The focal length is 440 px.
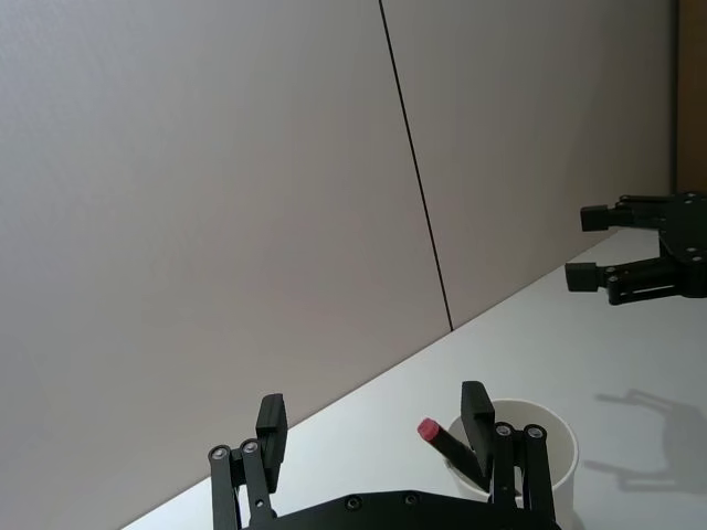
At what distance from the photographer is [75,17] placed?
1.199ft

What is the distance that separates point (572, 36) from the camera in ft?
2.054

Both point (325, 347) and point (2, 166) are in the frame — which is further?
point (325, 347)

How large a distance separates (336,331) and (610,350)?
0.338m

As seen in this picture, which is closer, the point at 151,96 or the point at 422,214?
the point at 151,96

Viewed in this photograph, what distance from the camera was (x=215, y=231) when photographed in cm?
45.8

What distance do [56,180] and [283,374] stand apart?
31.2 centimetres

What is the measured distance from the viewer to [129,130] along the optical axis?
0.402m

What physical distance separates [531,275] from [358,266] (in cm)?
32.9

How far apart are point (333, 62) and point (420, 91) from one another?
0.121 m

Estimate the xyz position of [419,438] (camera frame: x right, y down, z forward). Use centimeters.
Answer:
(6.9, 19.5, 47.0)

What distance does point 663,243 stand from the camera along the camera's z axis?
27.0cm

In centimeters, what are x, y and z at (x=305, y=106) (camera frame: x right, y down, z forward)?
(-5.5, -16.8, 47.9)

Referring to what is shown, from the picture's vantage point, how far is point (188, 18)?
40.8cm

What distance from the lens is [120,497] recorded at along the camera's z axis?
457 mm

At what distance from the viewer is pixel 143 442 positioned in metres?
0.459

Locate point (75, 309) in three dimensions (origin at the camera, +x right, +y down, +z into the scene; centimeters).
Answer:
(-26.3, 4.8, 40.6)

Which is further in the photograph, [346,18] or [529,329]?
[529,329]

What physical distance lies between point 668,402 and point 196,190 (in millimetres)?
527

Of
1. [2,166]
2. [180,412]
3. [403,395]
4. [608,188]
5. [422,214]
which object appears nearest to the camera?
[2,166]

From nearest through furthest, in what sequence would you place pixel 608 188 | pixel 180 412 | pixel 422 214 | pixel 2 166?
pixel 2 166 → pixel 180 412 → pixel 422 214 → pixel 608 188

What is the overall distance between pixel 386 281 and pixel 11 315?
39.7cm

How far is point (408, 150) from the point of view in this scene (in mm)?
553
